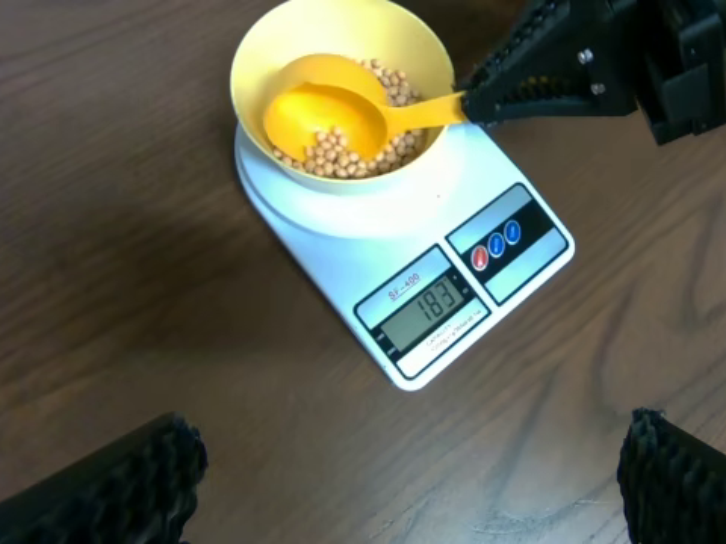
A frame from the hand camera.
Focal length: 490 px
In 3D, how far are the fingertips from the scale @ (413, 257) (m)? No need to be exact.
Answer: The scale @ (413, 257) is 0.21 m away.
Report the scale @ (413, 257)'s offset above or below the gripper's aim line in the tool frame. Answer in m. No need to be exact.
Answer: Go 0.05 m down.
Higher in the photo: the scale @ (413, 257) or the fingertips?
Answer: The scale @ (413, 257) is higher in the photo.
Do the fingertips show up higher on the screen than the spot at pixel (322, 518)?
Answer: Yes.
